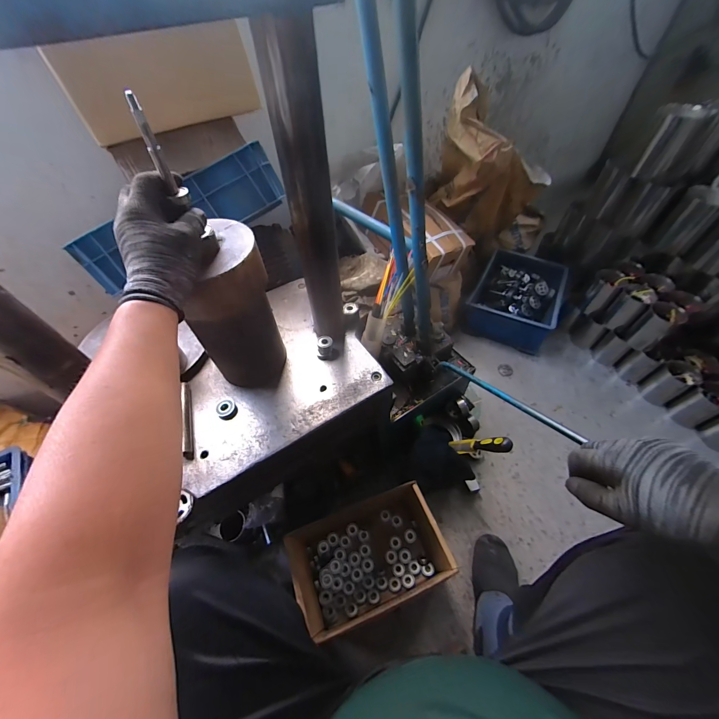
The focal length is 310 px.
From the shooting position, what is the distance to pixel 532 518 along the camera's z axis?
799mm

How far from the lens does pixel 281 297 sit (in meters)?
0.72

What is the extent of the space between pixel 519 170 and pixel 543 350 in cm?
59.0

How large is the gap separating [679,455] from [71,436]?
51.2 centimetres

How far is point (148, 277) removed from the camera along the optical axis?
313mm

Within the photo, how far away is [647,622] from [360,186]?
1.16 meters

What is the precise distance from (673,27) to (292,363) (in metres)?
2.22

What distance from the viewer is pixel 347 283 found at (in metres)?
0.79

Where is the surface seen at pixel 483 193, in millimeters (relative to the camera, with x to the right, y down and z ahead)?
(393, -524, 970)

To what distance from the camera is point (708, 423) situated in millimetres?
854

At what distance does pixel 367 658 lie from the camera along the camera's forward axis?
2.150 ft

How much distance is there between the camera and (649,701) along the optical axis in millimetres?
315

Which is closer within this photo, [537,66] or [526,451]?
[526,451]

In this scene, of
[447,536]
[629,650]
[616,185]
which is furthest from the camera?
[616,185]

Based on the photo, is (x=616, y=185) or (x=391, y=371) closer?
(x=391, y=371)

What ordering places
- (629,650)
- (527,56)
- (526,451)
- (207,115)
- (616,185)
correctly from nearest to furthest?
(629,650)
(207,115)
(526,451)
(616,185)
(527,56)

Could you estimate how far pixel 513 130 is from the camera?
1.33 m

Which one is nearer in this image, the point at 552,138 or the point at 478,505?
the point at 478,505

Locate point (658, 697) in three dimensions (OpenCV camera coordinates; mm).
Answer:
(304, 344, 312)

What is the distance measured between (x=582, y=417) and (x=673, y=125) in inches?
33.22

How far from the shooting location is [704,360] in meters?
0.89

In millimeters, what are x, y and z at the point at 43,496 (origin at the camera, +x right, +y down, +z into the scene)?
(-185, 80, 179)

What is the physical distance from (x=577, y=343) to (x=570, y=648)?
3.250 feet
